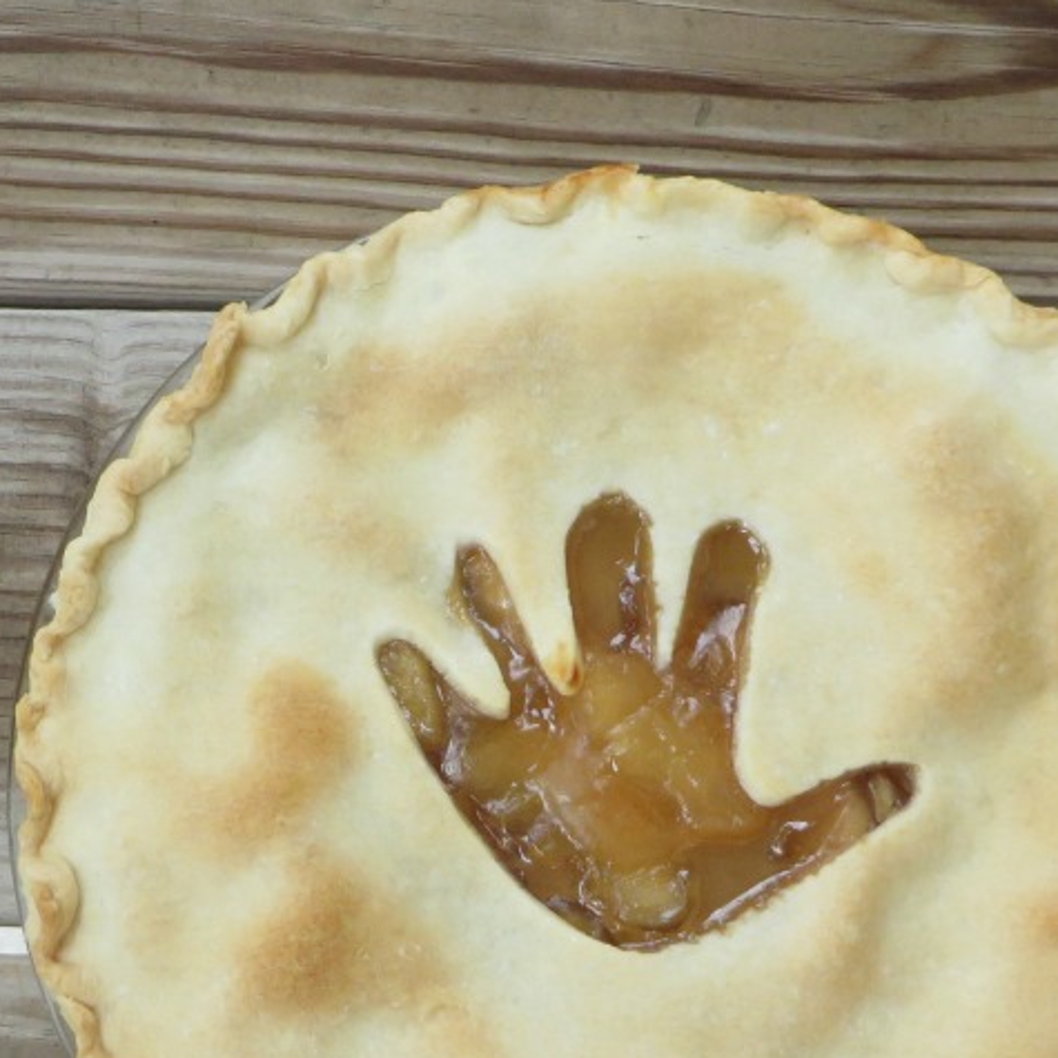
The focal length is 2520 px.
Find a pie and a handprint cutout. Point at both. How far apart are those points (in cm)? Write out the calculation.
Pie: at (649, 802), depth: about 49.1 cm
Handprint cutout: at (631, 747), depth: about 49.4 cm
Difference in the image plane: about 1.1 cm
Depth difference = 49.4 - 49.1 = 0.3 cm
Total distance = sqrt(difference in the image plane^2 + depth difference^2) = sqrt(1.1^2 + 0.3^2) = 1.1 cm
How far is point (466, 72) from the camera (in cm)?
57.4
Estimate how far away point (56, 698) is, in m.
0.51
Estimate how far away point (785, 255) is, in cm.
50.5
